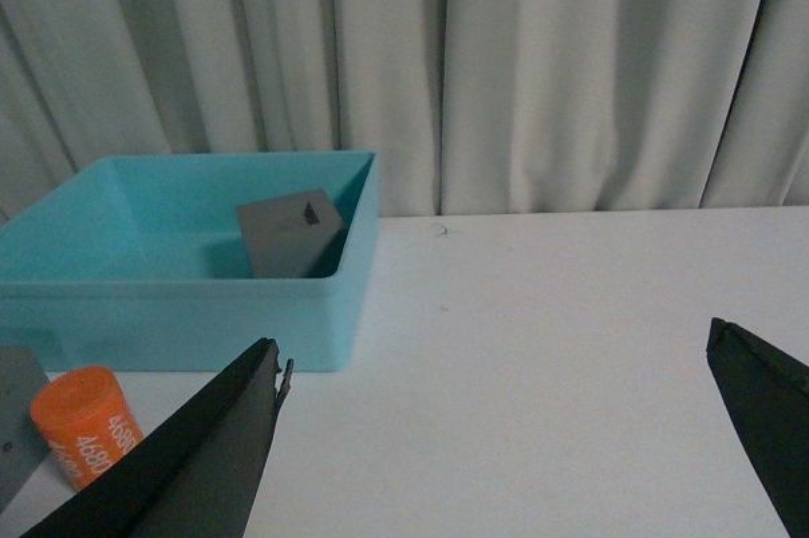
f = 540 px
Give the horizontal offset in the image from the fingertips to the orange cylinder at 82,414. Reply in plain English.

Around 218 mm to the left.

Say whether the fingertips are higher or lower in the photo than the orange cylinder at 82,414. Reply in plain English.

In the photo, the fingertips appear higher than the orange cylinder at 82,414.

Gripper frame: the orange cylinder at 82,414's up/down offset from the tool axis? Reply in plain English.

Moving 190 mm down aligns it.

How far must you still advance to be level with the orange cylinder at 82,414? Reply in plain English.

It's 142 mm.

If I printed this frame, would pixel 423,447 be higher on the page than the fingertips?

No.

